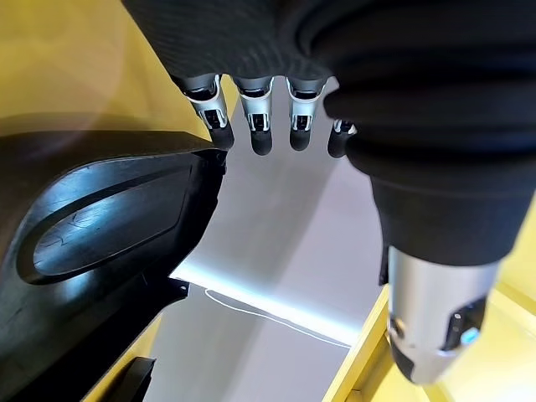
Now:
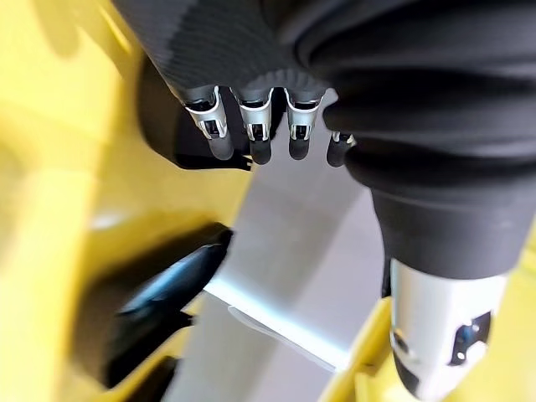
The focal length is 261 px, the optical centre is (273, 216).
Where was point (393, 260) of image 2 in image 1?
on the gripper
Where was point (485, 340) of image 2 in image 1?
on the gripper
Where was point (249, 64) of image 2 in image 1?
on the gripper
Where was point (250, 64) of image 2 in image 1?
on the gripper
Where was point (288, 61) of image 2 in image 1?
on the gripper
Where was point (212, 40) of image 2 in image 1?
on the gripper
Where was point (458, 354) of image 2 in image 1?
on the gripper
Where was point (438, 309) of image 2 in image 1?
on the gripper
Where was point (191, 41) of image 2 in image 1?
on the gripper
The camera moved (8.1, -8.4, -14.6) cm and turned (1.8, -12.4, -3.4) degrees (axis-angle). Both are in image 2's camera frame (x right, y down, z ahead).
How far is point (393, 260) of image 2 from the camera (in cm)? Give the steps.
Match in image 1: it moves with the camera, so can't triangulate
Depth by eye ≈ 7.6 cm
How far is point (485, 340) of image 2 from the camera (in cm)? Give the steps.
Match in image 1: it moves with the camera, so can't triangulate
Depth by eye ≈ 7.3 cm
